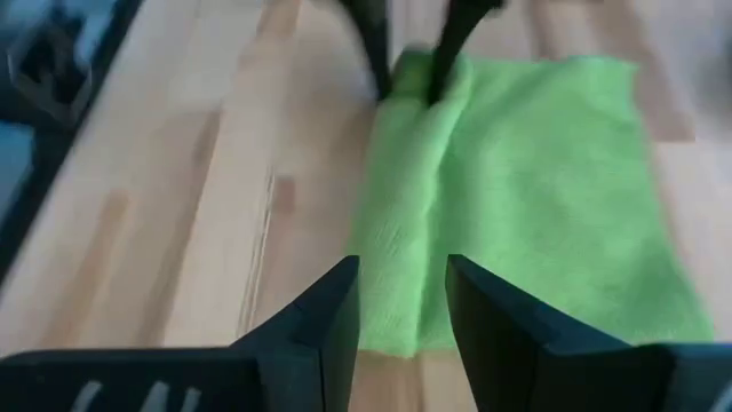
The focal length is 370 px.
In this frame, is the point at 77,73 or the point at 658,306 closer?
the point at 658,306

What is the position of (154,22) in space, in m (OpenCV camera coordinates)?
(-0.170, -0.147, 0.292)

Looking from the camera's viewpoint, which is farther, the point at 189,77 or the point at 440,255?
the point at 189,77

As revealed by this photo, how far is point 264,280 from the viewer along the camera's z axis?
0.198m

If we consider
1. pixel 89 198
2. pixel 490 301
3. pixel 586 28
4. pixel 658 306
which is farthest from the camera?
pixel 586 28

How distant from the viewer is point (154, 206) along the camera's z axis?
21.9 centimetres

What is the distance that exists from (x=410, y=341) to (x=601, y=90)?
208 millimetres

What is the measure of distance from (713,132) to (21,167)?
0.438 meters

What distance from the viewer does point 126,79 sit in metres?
0.265

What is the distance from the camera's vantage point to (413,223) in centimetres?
19.3

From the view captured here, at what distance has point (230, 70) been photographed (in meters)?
0.266

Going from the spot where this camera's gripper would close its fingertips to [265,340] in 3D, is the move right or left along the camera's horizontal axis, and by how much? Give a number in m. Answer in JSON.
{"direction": "left", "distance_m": 0.027}

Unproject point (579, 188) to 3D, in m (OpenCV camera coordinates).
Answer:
(0.122, -0.011, 0.216)

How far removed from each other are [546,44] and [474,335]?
0.851 feet

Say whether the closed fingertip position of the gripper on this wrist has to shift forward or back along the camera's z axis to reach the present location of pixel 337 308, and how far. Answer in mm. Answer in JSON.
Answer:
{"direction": "back", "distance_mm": 37}

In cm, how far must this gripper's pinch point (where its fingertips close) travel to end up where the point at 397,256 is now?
7.5

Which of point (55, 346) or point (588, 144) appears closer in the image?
point (55, 346)

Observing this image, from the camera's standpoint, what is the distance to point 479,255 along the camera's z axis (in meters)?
0.196

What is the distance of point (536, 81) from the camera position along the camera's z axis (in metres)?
0.248

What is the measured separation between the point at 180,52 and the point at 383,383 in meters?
0.269

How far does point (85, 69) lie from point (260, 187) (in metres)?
0.153

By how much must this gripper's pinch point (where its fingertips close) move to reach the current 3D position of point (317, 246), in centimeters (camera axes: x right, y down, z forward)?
(-3.9, 0.3, 9.7)

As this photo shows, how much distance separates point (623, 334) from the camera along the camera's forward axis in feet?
0.578

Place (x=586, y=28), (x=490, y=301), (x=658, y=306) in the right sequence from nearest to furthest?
(x=490, y=301), (x=658, y=306), (x=586, y=28)

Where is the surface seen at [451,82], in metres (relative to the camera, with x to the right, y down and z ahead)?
(0.052, -0.079, 0.235)

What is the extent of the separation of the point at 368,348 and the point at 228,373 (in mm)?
143

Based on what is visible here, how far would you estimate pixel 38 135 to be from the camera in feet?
0.798
